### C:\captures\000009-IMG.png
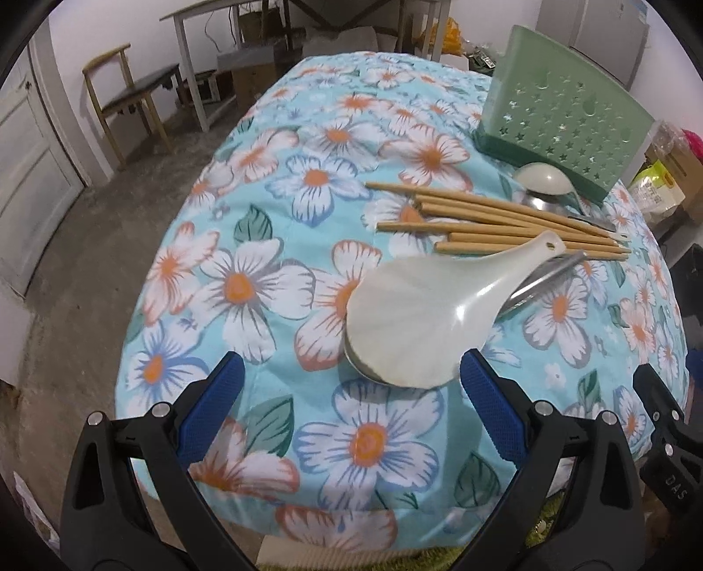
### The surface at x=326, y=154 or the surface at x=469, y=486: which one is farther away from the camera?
the surface at x=326, y=154

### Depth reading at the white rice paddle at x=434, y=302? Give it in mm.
131 mm

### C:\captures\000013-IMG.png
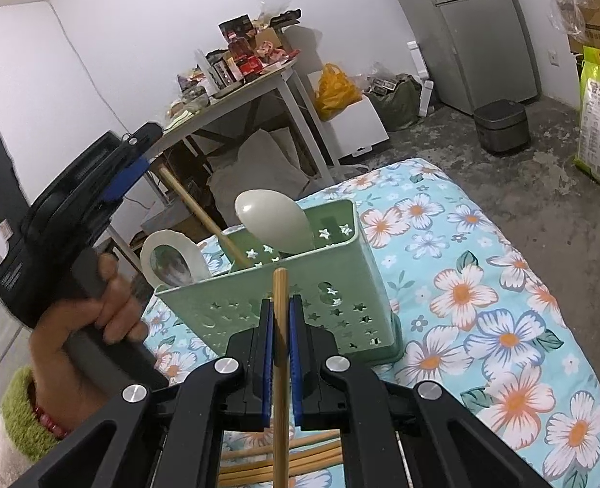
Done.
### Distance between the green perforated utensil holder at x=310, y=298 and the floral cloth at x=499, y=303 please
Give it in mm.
176 mm

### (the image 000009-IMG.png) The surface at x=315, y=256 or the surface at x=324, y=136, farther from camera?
the surface at x=324, y=136

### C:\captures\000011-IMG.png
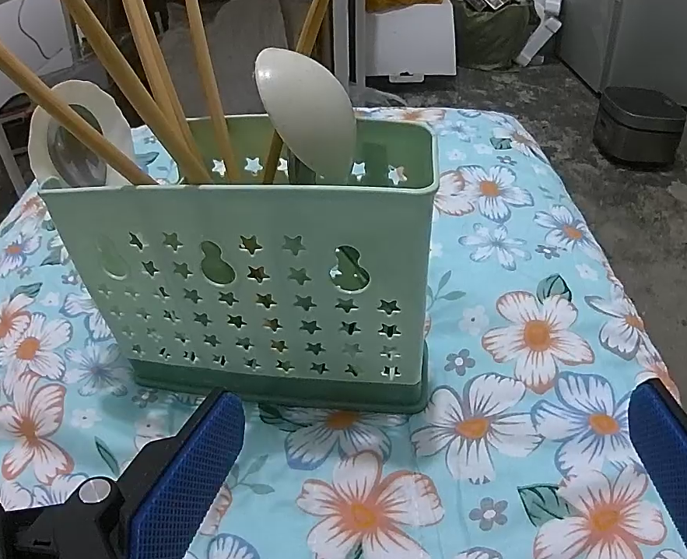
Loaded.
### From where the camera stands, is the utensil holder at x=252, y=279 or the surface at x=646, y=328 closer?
the utensil holder at x=252, y=279

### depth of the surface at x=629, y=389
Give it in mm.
236 mm

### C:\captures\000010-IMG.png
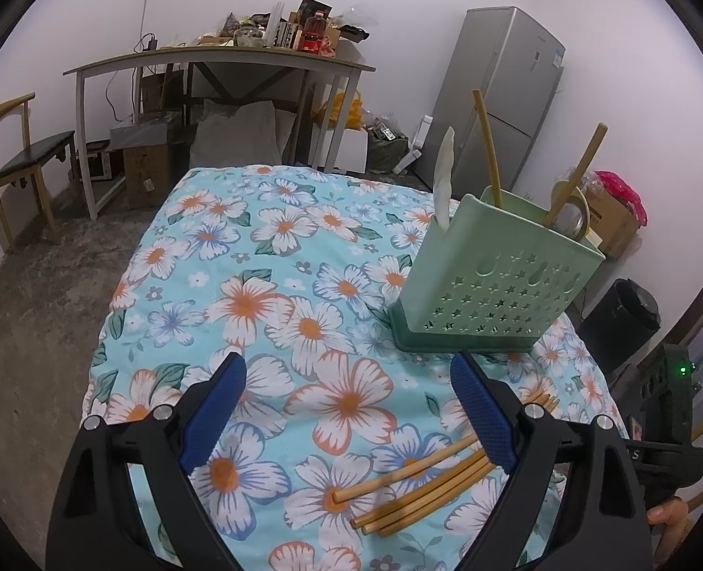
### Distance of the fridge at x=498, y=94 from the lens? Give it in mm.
1353 mm

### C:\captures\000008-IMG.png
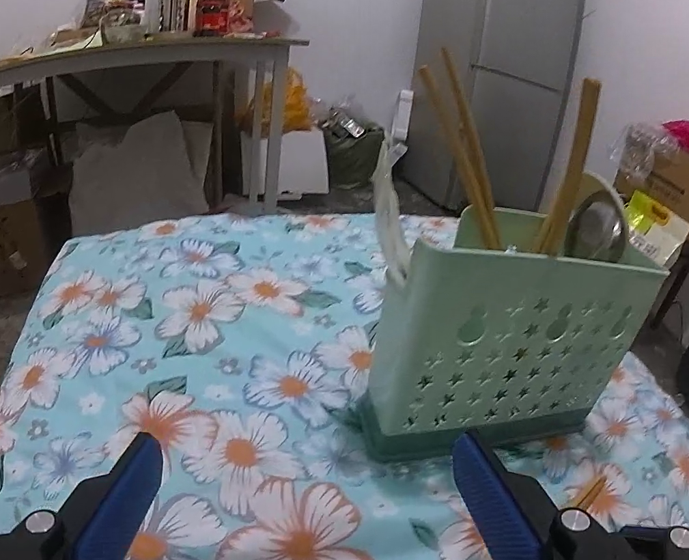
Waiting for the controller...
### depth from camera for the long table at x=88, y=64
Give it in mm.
719 mm

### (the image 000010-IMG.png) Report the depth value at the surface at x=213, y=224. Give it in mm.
274 mm

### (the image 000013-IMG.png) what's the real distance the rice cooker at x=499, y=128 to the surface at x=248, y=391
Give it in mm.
1479 mm

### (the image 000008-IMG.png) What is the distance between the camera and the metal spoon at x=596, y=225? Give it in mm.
225 mm

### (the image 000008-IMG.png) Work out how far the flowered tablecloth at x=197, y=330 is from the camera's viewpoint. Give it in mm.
291 mm

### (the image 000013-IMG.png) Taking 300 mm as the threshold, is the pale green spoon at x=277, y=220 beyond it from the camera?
no

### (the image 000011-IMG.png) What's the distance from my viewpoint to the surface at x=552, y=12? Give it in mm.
1719 mm

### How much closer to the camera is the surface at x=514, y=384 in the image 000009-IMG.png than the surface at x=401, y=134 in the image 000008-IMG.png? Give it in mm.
2117 mm

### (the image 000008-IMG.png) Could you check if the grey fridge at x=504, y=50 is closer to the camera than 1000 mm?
no

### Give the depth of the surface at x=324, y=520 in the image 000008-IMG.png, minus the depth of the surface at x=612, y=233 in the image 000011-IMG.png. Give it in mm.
-894 mm

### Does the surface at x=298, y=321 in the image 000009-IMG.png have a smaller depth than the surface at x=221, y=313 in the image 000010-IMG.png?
yes

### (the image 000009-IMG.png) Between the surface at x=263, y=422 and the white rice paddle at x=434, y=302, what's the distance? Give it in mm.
100 mm

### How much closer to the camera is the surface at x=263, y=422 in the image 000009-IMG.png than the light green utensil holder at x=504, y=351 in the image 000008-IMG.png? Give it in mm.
110 mm

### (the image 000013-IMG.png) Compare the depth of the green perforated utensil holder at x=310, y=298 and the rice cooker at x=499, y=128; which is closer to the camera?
the green perforated utensil holder

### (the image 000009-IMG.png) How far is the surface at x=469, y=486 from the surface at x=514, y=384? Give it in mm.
62 mm

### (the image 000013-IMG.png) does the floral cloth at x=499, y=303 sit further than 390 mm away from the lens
no

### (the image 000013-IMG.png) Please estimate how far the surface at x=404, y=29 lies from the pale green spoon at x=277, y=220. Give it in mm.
2269 mm

